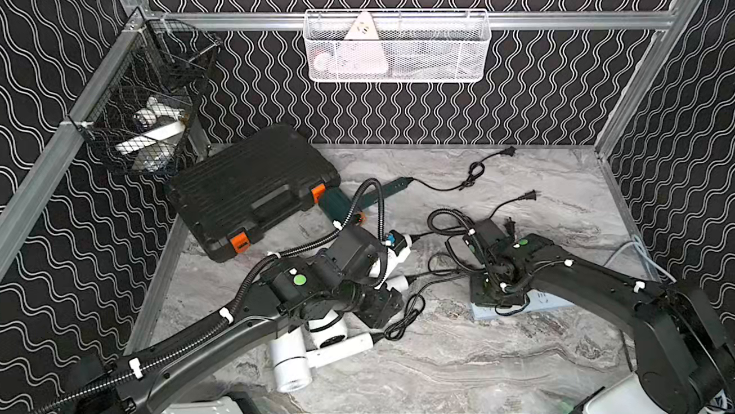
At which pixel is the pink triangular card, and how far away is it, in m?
(362, 51), 0.874 m
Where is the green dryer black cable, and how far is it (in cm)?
(476, 169), 117.4 cm
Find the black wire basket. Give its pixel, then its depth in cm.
(139, 119), 85.4 cm
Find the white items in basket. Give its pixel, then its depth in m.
(162, 127), 0.777 m
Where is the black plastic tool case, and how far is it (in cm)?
(229, 197), 102.4 cm
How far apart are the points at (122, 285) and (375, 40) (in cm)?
75.8
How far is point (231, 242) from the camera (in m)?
0.96
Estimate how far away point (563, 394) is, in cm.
81.2
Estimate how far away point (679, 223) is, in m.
0.94
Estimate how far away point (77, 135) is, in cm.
71.1
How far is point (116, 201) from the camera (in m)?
0.86
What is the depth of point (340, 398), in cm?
81.2
